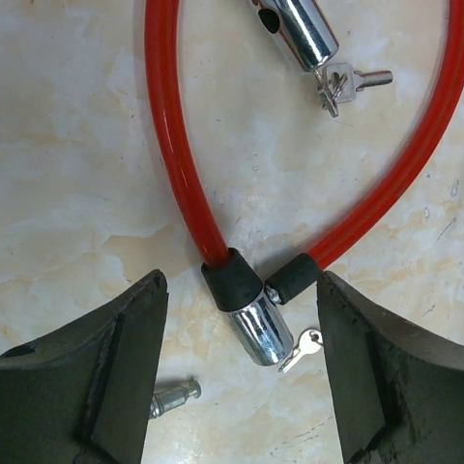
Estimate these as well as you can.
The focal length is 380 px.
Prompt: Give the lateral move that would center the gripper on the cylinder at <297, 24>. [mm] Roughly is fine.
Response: 20 mm to the right

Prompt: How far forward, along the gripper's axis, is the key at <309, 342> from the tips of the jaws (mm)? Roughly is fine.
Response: 11 mm

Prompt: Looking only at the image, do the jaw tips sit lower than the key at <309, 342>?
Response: no

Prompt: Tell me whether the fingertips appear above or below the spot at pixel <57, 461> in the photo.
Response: above

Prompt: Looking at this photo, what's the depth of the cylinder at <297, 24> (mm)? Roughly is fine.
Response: 146 mm

